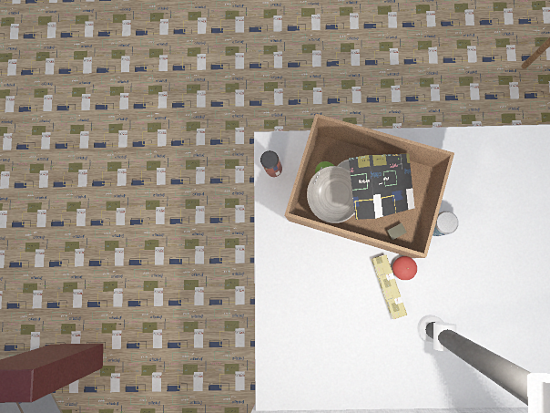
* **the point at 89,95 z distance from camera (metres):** 2.20
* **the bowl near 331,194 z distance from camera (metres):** 1.28
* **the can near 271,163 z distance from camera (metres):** 1.26
